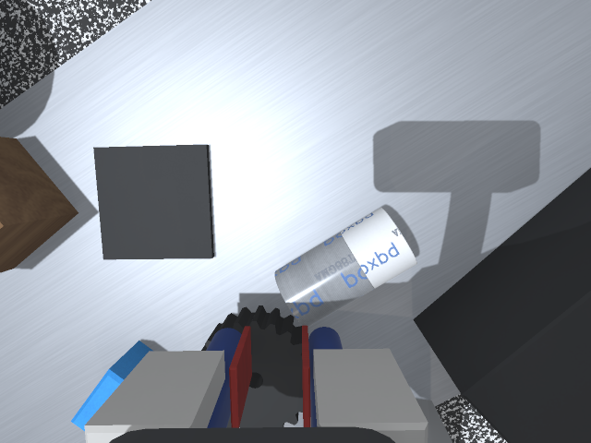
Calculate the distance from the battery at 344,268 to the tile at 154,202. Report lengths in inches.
3.4
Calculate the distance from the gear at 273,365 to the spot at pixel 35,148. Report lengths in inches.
5.4
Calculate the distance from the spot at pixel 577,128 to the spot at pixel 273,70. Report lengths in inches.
4.9
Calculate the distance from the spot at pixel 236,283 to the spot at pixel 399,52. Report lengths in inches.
4.7
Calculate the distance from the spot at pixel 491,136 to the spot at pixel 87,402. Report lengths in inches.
7.6
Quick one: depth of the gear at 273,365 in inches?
6.1
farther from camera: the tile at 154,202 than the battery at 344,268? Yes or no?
Yes
